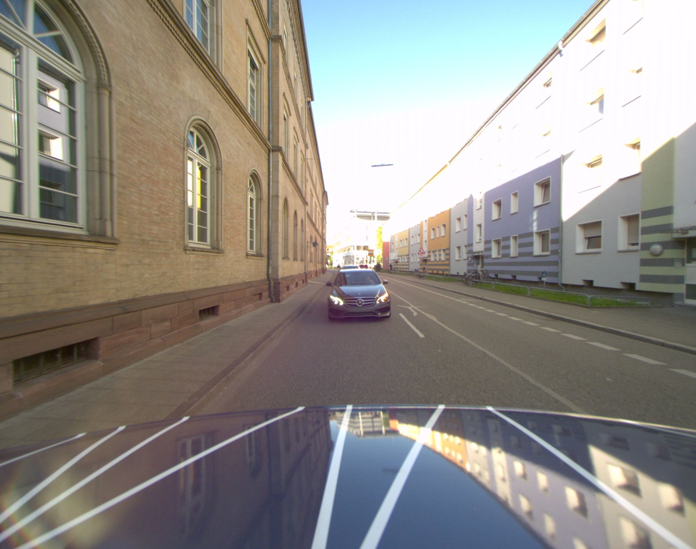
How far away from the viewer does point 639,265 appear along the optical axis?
31.6 feet

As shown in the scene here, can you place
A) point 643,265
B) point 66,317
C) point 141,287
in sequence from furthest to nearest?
point 643,265 → point 141,287 → point 66,317

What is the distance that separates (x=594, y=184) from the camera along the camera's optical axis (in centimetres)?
1199

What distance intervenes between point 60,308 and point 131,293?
99 centimetres

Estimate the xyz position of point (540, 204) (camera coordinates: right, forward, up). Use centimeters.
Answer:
(1065, 1498, 390)

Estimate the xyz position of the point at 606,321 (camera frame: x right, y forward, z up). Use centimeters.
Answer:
(760, 799, -136)

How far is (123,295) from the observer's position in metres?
3.97

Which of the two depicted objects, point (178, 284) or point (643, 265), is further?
point (643, 265)

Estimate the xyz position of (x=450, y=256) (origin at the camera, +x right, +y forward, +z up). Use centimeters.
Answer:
(1066, 2824, 185)

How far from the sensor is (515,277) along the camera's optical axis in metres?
17.3

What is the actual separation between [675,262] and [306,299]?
43.1 ft

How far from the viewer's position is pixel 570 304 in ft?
34.2

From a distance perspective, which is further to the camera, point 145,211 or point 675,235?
point 675,235

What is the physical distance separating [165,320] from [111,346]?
1.03 metres

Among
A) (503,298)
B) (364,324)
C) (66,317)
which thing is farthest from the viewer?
(503,298)

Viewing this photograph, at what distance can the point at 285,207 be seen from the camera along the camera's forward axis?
12.7m

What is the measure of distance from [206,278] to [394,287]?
14940 mm

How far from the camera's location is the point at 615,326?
7.40m

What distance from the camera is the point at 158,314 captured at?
4546 millimetres

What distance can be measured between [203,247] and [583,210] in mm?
15042

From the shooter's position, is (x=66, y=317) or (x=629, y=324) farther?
(x=629, y=324)

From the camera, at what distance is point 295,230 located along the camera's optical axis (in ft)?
51.7

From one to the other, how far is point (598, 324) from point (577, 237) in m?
6.51
